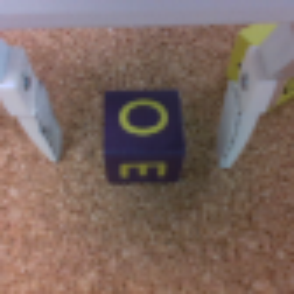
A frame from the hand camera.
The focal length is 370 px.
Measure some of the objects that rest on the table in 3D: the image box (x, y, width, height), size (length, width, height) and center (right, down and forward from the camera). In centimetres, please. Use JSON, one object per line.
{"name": "purple letter cube", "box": [105, 91, 81, 91], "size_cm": [3.5, 3.4, 3.3], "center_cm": [-0.2, -0.3, 17.7]}

